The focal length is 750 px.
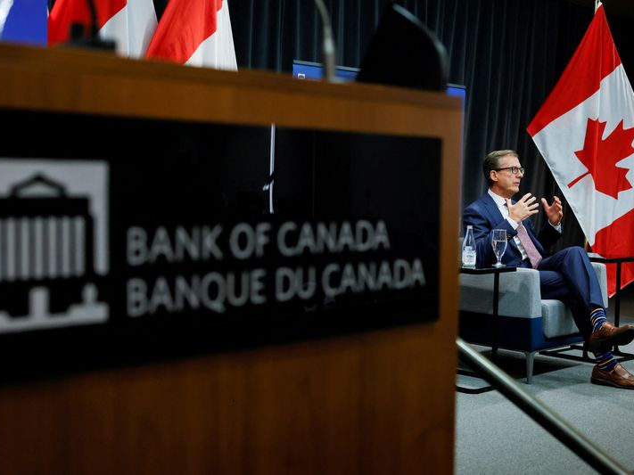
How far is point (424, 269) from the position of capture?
993mm

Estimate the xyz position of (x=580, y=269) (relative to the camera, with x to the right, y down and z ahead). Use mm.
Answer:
(1322, 161, 3786)

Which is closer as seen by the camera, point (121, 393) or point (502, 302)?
point (121, 393)

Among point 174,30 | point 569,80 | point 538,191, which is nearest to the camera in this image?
point 174,30

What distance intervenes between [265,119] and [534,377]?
3257 mm

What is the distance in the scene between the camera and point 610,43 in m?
4.94

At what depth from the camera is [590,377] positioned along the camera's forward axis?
3.80 metres

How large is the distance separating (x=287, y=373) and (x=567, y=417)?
97.9 inches

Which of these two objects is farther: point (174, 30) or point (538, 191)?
point (538, 191)

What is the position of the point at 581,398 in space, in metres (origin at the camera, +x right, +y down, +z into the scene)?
(1.19, 0.72, 3.37)

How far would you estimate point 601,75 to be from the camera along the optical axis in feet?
16.1

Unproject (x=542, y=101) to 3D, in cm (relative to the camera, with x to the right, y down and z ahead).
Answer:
(202, -122, 674)

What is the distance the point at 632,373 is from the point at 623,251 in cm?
119

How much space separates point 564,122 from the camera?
481 centimetres

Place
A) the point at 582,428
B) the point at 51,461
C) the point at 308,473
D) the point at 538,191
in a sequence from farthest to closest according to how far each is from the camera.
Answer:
the point at 538,191 → the point at 582,428 → the point at 308,473 → the point at 51,461

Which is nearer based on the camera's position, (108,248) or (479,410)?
(108,248)

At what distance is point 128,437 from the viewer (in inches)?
30.2

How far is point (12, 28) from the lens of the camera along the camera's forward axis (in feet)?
9.74

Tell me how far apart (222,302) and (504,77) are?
6.04 metres

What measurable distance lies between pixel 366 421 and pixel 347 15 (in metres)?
4.68

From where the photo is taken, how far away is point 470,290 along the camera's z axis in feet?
12.6

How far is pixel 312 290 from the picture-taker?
2.91 feet

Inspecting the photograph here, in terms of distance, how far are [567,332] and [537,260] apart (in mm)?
430
